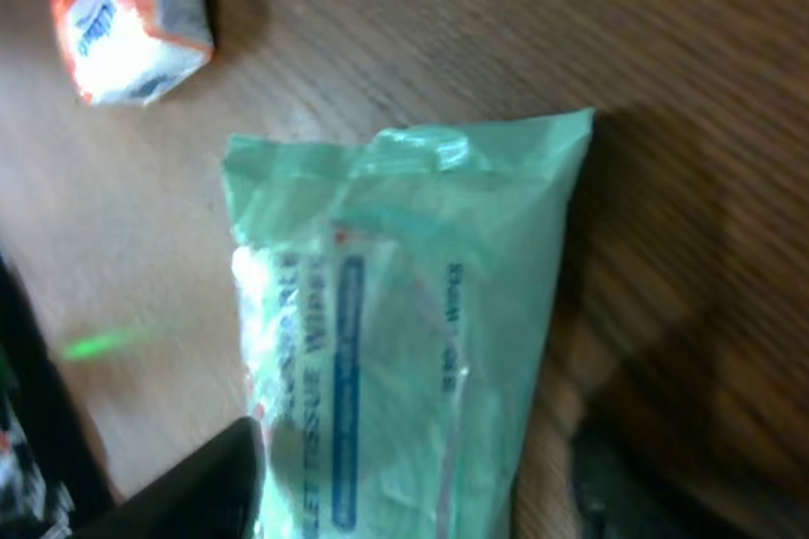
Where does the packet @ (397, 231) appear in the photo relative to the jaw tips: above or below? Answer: above
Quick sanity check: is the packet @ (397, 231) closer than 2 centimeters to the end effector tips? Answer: nope
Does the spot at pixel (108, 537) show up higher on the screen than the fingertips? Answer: nope
